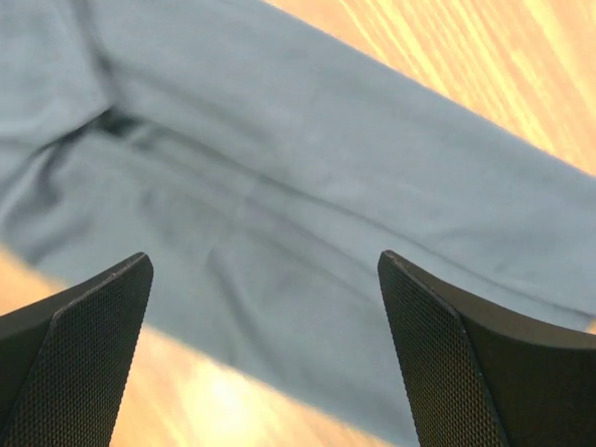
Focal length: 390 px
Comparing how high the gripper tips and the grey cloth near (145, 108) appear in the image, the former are lower.
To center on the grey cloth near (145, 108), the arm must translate left.
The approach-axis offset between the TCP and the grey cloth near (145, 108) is 12.8 cm.
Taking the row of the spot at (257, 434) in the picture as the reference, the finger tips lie above it.
